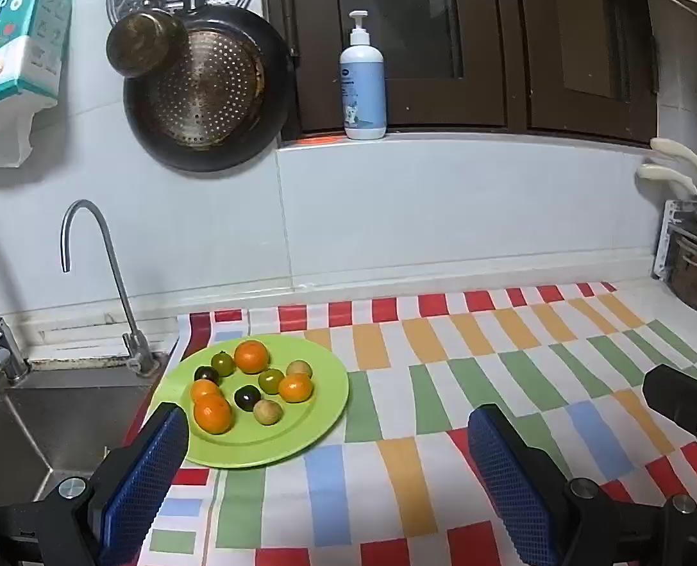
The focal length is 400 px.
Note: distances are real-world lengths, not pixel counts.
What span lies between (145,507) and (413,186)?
1.732ft

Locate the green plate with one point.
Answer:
(326, 412)

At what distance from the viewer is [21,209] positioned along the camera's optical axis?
1.534 feet

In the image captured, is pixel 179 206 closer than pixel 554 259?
Yes

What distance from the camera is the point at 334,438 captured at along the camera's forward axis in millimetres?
360

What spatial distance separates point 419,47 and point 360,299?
410mm

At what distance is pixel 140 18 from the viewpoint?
32.2 cm

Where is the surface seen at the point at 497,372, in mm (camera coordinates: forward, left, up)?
(438, -179, -104)

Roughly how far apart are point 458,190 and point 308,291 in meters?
0.267

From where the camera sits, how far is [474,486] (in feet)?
0.966

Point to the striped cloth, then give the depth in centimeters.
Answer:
(397, 506), 28.3 centimeters

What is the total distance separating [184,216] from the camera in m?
0.520

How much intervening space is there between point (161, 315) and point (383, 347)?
33.8 centimetres

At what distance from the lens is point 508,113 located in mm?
578

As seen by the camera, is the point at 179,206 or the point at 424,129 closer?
the point at 179,206

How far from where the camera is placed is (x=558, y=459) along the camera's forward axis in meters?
0.304

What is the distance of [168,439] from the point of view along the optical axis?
0.090m

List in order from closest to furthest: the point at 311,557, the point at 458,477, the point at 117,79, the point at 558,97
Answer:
1. the point at 311,557
2. the point at 458,477
3. the point at 117,79
4. the point at 558,97

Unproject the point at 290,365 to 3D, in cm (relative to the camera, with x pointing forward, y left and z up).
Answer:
(43.6, 6.5, -9.3)
